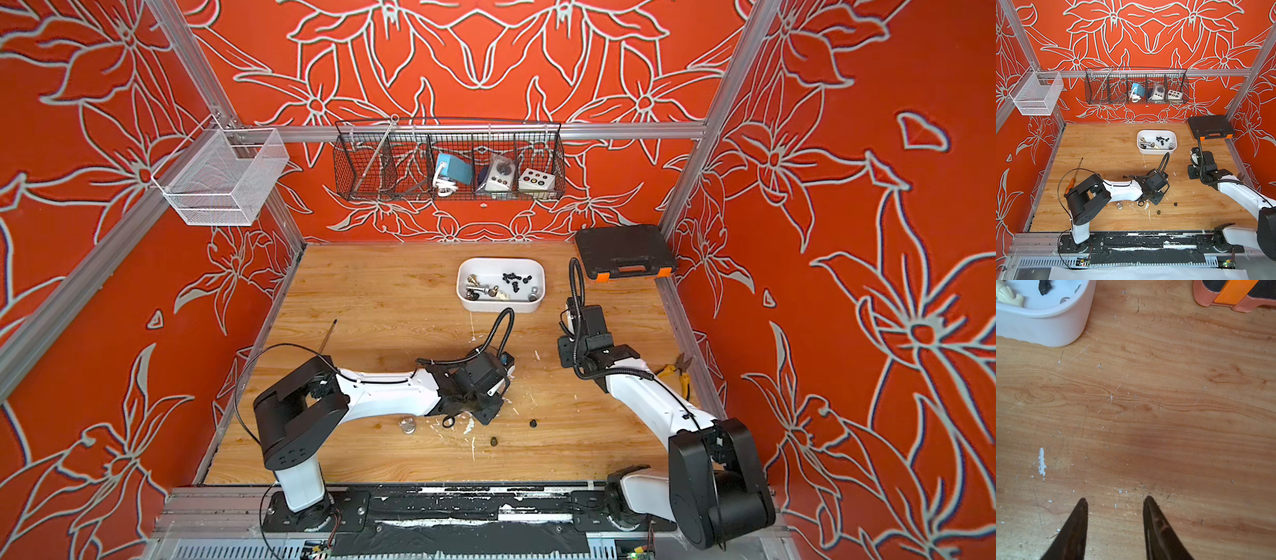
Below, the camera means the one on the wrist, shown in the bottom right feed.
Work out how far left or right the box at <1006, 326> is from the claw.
Probably 11.9 centimetres to the left.
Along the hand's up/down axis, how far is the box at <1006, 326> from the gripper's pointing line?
That's 9.4 centimetres up, gripper frame.
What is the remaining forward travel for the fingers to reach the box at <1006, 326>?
Close to 12.6 centimetres.
